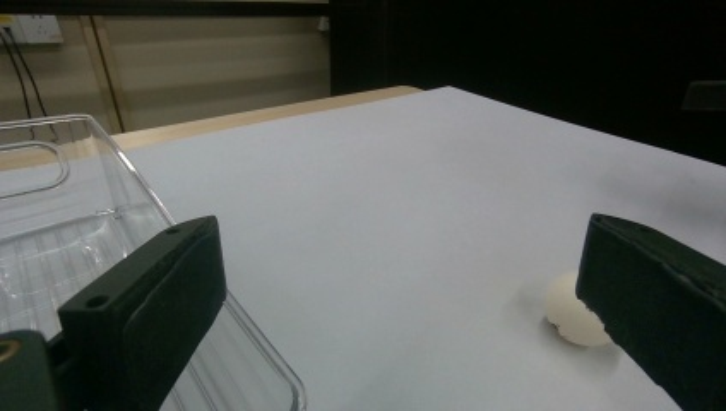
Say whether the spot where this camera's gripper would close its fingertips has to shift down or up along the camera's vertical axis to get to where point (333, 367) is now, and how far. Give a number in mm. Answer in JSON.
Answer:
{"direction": "down", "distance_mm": 73}

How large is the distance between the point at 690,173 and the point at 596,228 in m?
0.478

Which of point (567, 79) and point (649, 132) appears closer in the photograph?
point (649, 132)

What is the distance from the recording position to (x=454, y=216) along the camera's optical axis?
31.0 centimetres

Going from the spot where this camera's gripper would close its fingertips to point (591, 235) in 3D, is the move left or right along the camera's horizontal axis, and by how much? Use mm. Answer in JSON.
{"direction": "right", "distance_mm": 41}

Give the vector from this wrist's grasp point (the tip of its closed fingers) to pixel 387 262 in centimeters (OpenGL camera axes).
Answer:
(0.7, -3.1, -14.1)

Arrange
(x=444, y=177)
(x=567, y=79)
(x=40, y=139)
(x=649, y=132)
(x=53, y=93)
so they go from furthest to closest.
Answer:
(x=53, y=93)
(x=567, y=79)
(x=649, y=132)
(x=444, y=177)
(x=40, y=139)

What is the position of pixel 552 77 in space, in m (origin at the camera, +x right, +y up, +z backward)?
(0.455, 0.308, -0.889)

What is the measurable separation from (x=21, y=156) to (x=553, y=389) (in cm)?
51.2

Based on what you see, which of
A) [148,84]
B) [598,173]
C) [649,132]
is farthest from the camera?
[148,84]

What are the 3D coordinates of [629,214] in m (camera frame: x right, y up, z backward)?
(0.244, -0.008, -0.338)

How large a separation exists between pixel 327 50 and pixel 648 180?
170.5cm

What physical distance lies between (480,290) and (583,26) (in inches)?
32.62

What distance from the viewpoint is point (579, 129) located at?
532 mm

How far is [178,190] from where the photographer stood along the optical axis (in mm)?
309

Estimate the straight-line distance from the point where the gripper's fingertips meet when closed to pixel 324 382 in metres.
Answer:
0.104

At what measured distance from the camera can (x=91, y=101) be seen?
126.0 centimetres

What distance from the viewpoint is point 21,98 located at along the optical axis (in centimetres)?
112.6

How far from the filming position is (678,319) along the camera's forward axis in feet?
0.205

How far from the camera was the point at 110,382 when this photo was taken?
0.055 m

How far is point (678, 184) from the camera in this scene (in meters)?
0.400

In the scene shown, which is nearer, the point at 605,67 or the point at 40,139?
the point at 40,139

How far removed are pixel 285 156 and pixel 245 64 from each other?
139.7 cm

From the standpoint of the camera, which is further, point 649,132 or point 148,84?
point 148,84

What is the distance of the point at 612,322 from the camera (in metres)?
0.077

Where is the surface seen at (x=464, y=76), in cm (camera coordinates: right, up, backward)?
(30.4, 38.9, -111.1)

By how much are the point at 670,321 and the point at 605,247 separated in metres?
0.018
